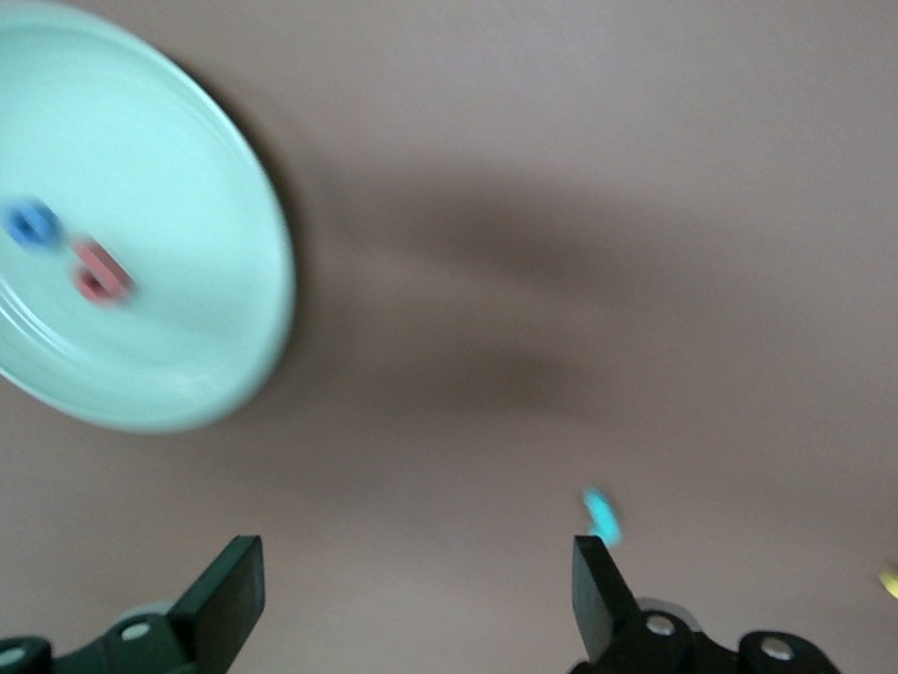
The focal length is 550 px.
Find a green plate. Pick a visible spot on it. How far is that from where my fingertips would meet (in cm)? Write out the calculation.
Where the fingertips would meet: at (419, 548), depth ~ 16.4 cm
Green plate: at (114, 139), depth ~ 25.9 cm
Ahead = object depth - fingertip depth = 25.9 - 16.4 = 9.5 cm
Right of the fingertips ~ -15.3 cm
Down from the fingertips ~ -16.0 cm
Straight-line distance = sqrt(ahead**2 + right**2 + down**2) = sqrt(9.5**2 + (-15.3)**2 + (-16.0)**2) = 24.1 cm
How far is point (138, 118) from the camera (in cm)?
25.4
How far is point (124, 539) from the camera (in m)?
0.374
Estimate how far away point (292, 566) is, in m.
0.366
